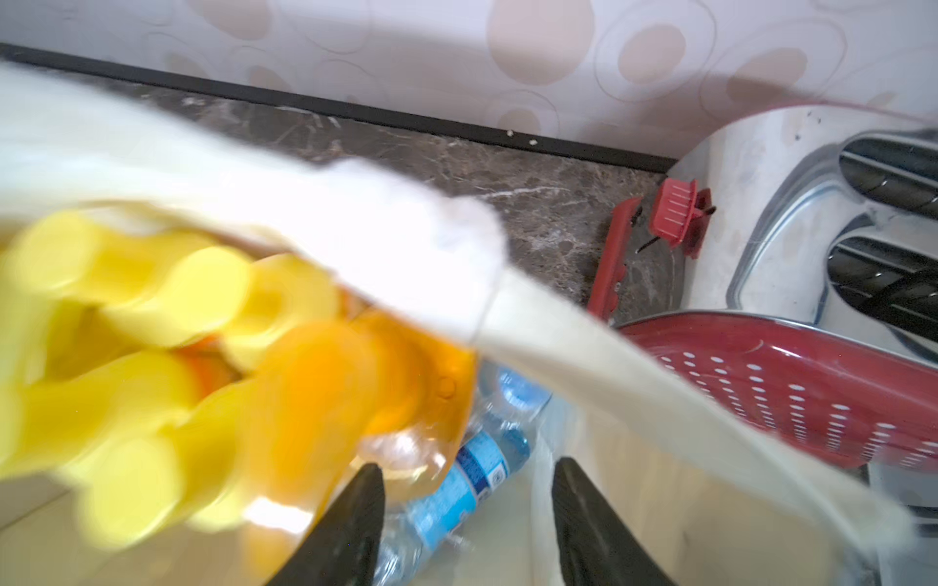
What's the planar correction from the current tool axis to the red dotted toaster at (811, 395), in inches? Right: 7.5 in, down: 1.6 in
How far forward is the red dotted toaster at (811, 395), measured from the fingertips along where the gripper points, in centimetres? 7.7 cm
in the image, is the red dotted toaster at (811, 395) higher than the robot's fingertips Yes
